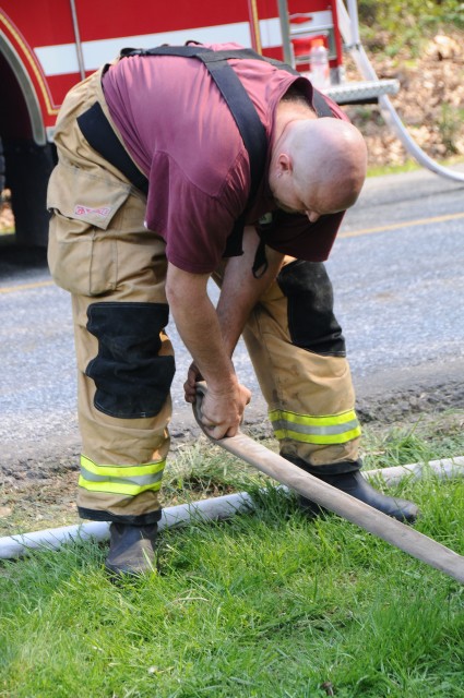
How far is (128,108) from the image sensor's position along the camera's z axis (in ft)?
17.3

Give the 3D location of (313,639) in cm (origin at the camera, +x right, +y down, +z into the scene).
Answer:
(19, 68, 473)

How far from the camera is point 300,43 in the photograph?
44.7ft

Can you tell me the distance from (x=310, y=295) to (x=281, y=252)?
13.9 inches

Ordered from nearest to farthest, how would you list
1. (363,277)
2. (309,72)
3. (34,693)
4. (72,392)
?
(34,693) < (72,392) < (363,277) < (309,72)

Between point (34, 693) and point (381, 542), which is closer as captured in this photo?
point (34, 693)

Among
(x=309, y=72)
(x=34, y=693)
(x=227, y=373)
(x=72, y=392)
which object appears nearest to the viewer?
(x=34, y=693)

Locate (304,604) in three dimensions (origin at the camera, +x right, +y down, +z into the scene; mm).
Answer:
(178, 634, 4988)

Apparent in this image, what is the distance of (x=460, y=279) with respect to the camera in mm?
11047

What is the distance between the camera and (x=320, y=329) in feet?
19.8

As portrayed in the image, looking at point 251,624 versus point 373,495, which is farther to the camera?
point 373,495

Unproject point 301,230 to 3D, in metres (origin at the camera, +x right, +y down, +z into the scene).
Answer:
(0.19, -0.32, 5.45)

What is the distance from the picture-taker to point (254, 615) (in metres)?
4.93

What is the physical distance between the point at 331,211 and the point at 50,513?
1.97 metres

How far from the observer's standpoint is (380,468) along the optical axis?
6641 millimetres

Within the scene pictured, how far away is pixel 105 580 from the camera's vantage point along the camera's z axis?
5395mm

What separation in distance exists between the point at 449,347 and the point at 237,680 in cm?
469

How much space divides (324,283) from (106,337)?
0.84 metres

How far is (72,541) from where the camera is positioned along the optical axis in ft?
19.2

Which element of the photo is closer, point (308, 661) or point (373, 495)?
point (308, 661)

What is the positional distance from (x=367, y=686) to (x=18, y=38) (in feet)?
27.3

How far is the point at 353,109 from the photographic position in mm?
23187

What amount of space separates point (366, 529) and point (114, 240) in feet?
4.13
